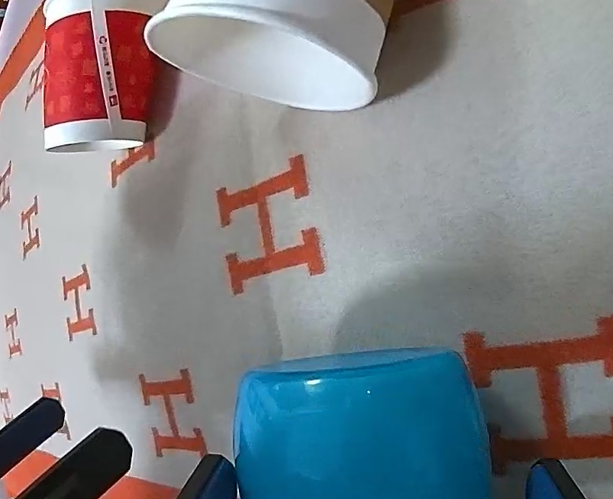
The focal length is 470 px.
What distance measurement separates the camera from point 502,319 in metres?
0.124

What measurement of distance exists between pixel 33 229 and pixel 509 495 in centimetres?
38.9

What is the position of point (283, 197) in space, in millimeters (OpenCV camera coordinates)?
(-9, -20, 176)

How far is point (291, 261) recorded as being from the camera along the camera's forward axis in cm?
17.2

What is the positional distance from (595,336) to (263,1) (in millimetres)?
121

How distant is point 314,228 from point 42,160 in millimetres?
297

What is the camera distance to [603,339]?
0.106 m

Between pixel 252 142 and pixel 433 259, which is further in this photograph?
pixel 252 142

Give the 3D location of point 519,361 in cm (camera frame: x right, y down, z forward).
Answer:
(6.0, 3.1, 12.0)

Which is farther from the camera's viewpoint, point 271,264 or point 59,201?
point 59,201

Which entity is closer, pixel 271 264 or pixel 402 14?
pixel 402 14

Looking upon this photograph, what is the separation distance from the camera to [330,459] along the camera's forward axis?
0.307 ft

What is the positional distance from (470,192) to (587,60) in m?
0.055

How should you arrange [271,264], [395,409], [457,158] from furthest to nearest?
[271,264], [457,158], [395,409]

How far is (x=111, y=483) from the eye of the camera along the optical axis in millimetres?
140

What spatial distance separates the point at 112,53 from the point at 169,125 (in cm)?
5.0

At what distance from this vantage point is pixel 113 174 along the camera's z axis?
0.260 m

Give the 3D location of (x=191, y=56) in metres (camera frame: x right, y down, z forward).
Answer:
(-0.042, -0.069, 0.153)

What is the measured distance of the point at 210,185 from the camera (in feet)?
0.666

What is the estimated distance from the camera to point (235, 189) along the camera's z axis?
19.3 cm

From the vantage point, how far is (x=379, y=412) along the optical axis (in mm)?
93

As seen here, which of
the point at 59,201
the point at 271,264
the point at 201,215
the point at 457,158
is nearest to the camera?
the point at 457,158

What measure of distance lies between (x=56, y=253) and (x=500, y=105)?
306 millimetres
